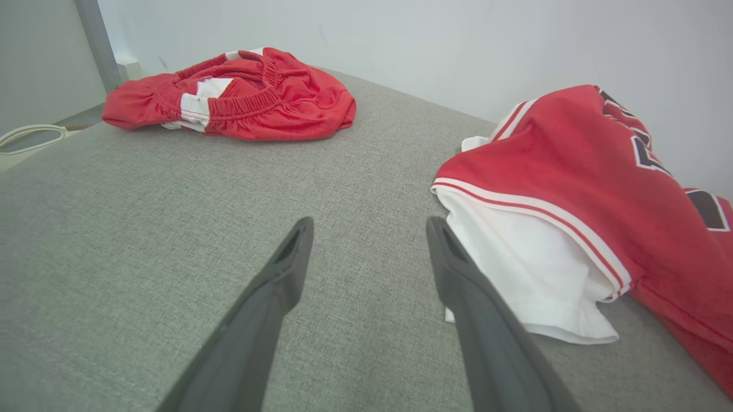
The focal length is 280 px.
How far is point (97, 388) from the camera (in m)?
0.128
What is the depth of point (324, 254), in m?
0.195
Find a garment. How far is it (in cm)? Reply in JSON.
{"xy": [250, 96], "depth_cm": 24.3}
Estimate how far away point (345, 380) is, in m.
0.150
